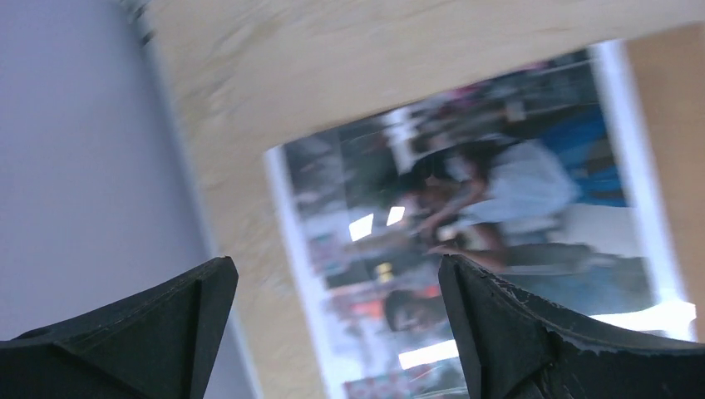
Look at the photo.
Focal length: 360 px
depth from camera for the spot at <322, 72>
32.2 cm
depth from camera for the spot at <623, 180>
26.8 cm
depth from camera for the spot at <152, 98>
37.4 cm
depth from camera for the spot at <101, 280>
29.5 cm
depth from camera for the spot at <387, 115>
30.8 cm
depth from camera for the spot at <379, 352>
32.6 cm
